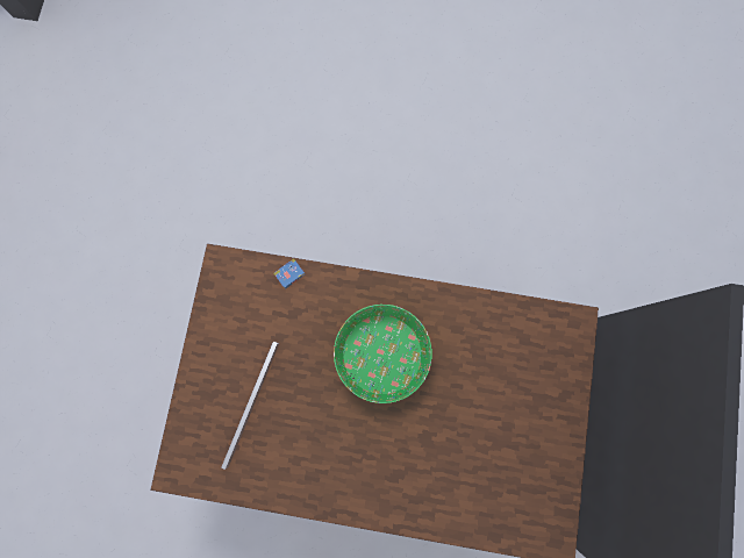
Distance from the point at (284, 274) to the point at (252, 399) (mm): 264
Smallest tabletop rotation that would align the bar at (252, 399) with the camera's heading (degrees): 23
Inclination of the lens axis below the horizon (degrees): 80
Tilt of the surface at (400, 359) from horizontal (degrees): 0
